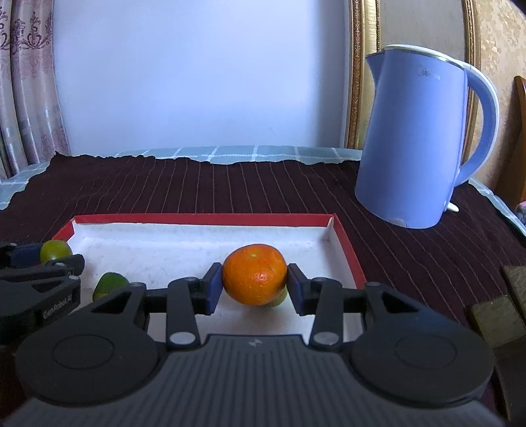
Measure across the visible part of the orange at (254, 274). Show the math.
Actual size ≈ 3.6 cm
Edges: (254, 243), (254, 306)
Apparent size = 306 - 243 = 63 px
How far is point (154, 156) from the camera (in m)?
0.496
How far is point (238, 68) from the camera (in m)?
0.666
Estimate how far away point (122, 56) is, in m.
0.679
